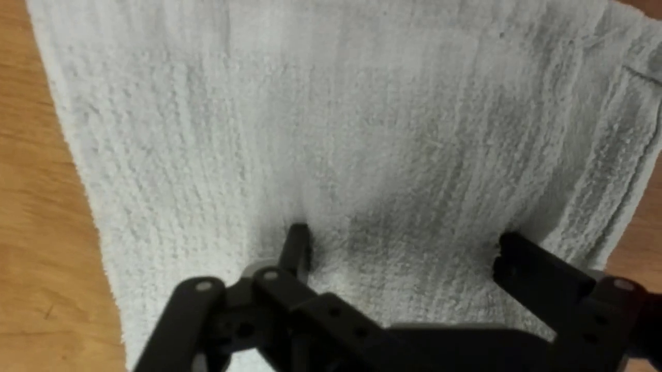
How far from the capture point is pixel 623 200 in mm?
141

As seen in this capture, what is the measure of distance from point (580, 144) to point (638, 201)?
0.03 metres

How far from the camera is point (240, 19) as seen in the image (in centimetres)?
13.3

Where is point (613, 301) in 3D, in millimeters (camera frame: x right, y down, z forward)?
(76, 31, 104)

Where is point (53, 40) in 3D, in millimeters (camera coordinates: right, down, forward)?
(-102, -54, 138)

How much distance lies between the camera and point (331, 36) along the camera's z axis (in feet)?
0.44

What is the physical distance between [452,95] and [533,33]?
0.106 feet

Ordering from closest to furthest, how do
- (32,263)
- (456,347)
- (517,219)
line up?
(456,347)
(517,219)
(32,263)

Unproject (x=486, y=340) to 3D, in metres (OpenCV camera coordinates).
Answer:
(0.037, 0.037, 0.091)

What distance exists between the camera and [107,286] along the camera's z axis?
0.18 metres

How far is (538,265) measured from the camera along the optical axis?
5.25 inches

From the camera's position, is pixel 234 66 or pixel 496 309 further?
pixel 496 309

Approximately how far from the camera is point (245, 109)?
5.64 inches

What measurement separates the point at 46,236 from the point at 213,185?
8.9 centimetres

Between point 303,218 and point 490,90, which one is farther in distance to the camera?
point 303,218

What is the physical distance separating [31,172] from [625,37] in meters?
0.23

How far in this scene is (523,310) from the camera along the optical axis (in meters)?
0.16

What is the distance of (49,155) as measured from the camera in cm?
16.1

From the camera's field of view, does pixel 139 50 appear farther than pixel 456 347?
Yes

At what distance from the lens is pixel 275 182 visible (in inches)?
5.99

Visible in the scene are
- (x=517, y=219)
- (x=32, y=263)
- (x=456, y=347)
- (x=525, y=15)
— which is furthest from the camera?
(x=32, y=263)

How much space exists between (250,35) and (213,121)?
3.5cm

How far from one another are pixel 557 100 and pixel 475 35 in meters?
0.04
